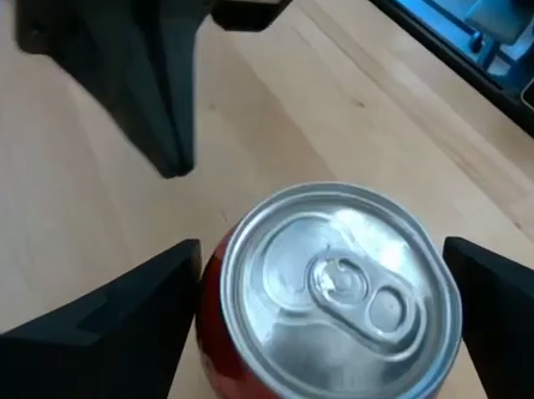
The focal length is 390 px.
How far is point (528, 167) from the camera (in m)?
0.304
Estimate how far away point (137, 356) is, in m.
0.069
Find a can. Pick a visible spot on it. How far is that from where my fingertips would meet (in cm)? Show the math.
Where the fingertips would meet: at (312, 255), depth ≈ 11.0 cm
Can: at (329, 316), depth ≈ 8.2 cm
Ahead = object depth - fingertip depth = 8.2 - 11.0 = -2.8 cm
Right of the fingertips ≈ 0.1 cm
Down from the fingertips ≈ 0.8 cm
Distance = √(ahead² + right² + down²) = √((-2.8)² + 0.1² + 0.8²) = 2.9 cm
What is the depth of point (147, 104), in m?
0.135
